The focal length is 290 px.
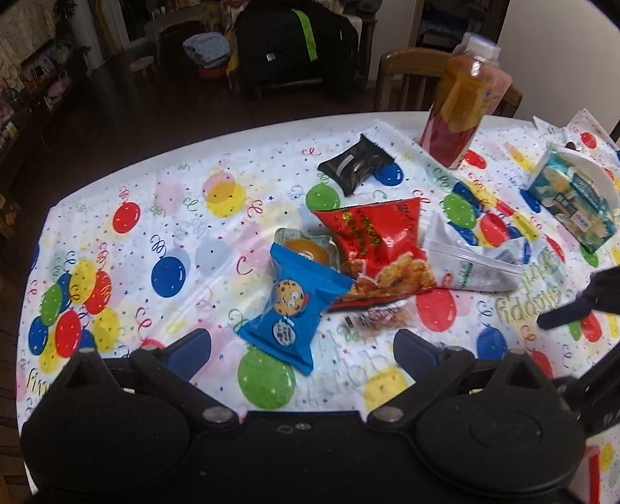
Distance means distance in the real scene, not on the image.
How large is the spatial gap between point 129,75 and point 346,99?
7.782 ft

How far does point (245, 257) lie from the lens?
273 mm

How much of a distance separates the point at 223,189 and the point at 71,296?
22.1 centimetres

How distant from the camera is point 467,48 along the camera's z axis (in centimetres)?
21.0

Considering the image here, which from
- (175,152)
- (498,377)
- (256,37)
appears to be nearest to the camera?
(498,377)

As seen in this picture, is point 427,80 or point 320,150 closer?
point 320,150

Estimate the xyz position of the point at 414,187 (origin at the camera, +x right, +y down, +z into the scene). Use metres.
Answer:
(0.132, -0.091, 0.322)

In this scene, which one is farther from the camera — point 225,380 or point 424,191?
point 424,191

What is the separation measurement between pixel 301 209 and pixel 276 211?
2.6 cm

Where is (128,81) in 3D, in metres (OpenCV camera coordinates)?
(-1.735, -1.798, 2.035)

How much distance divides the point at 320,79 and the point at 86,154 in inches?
65.70

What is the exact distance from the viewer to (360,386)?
216mm

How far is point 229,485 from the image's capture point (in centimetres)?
4.0

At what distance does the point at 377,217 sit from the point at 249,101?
178.0 centimetres

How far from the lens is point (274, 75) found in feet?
4.559

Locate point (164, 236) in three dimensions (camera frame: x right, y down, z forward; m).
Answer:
(-0.151, -0.029, 0.284)

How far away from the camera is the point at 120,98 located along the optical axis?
1.846 meters

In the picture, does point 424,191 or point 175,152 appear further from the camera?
point 175,152

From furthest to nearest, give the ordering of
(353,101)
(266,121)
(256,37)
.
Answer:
(353,101)
(266,121)
(256,37)

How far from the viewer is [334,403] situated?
0.209 m

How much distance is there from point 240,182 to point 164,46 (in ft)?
10.268

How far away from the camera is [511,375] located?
2.74 inches

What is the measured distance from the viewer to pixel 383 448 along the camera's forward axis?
49mm
